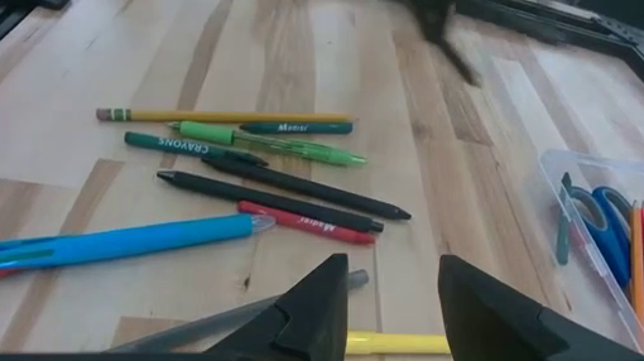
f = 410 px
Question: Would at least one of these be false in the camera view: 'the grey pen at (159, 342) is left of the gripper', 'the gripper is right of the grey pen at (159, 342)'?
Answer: no

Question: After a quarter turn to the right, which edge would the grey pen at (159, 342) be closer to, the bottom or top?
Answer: top

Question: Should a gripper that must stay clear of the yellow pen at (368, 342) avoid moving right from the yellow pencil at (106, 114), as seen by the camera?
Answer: yes

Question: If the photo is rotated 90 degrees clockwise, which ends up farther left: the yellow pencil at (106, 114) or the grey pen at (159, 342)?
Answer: the grey pen

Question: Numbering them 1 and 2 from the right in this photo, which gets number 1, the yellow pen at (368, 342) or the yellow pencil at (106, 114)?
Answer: the yellow pen

